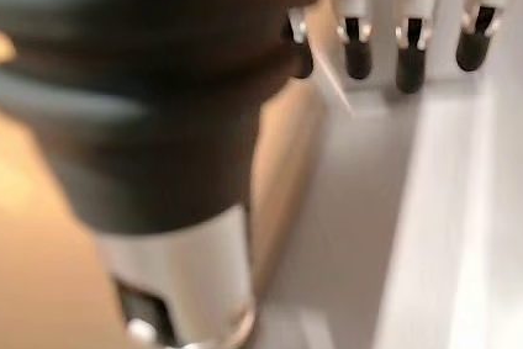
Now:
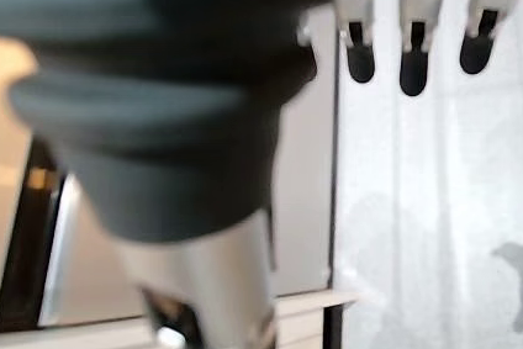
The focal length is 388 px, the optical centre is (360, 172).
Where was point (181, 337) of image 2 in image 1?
moved
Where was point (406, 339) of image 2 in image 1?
out of view
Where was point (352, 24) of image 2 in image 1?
on the gripper
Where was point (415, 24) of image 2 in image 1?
on the gripper
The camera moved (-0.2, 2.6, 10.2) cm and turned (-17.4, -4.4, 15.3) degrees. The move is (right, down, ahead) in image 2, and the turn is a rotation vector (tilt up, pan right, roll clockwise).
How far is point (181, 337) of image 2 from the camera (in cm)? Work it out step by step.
In image 1: it moved, so can't triangulate
Depth by eye ≈ 14.4 cm
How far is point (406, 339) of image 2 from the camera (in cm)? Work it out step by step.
In image 1: out of view, so can't triangulate
Depth by eye ≈ 72.6 cm
